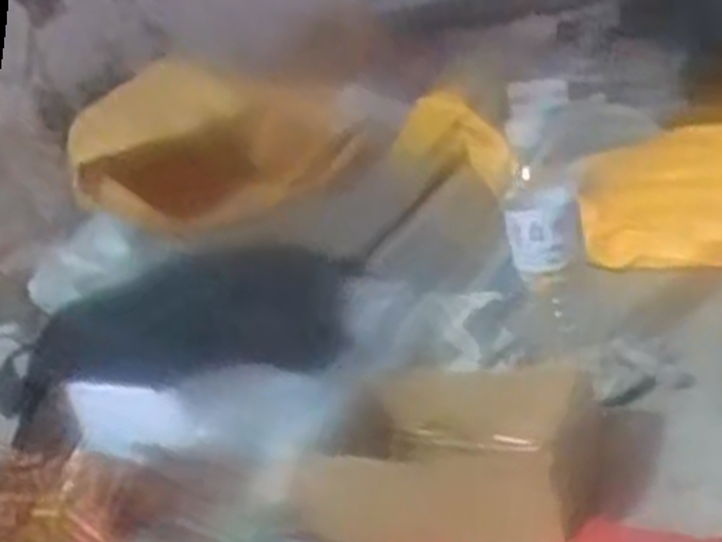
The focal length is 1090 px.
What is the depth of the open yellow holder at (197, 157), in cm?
121.1
